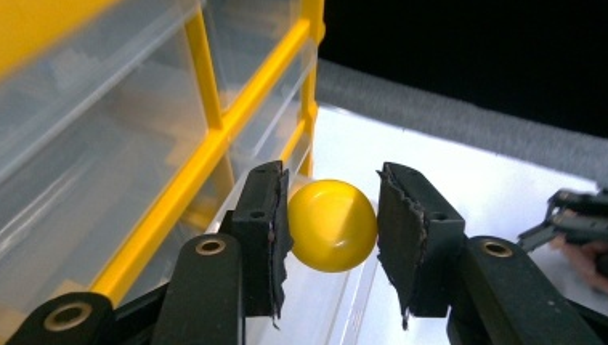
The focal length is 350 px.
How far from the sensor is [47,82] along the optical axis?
0.259ft

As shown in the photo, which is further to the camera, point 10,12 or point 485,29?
point 485,29

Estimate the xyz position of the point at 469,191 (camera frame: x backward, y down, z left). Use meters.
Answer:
(-0.430, 0.024, -0.204)

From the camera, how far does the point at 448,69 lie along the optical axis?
1.392 m

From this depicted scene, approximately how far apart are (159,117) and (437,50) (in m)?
1.417

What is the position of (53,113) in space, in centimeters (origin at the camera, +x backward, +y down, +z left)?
(-8.2, -1.4, 6.0)

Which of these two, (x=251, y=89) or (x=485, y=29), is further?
(x=485, y=29)

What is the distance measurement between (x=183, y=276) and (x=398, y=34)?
1.464 metres

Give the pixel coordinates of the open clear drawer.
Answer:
[321, 307]

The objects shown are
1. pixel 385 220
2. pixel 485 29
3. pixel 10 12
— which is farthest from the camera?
pixel 485 29

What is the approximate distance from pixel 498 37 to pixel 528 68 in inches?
6.66

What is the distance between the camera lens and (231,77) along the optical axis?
0.177m

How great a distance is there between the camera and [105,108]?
108 millimetres

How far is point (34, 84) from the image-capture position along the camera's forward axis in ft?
0.251

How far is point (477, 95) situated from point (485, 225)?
1.199 m

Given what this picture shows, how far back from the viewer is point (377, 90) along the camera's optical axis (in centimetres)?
149.1

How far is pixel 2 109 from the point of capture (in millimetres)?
72

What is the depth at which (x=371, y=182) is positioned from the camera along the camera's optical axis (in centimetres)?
43.3
